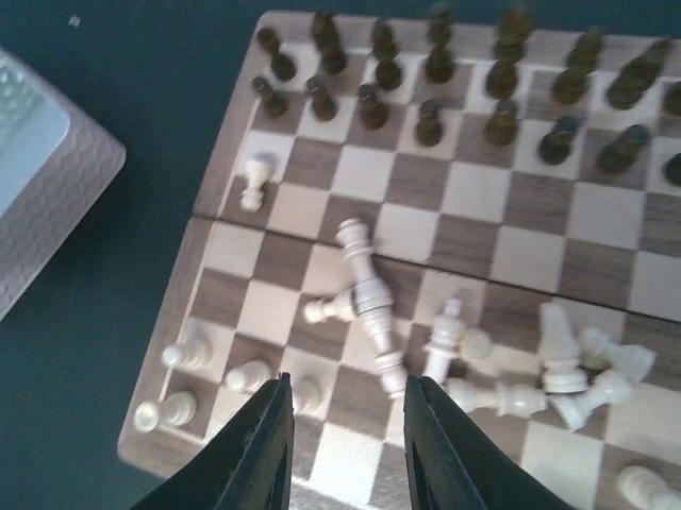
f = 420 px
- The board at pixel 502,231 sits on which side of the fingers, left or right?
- right
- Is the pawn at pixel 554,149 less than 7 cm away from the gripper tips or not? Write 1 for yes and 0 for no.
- 0
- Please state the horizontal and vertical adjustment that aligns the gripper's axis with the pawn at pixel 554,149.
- 10.0 cm to the right, then 3.1 cm up
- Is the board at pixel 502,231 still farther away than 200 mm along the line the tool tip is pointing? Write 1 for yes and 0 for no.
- 0
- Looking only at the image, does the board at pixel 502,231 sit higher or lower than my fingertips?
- higher
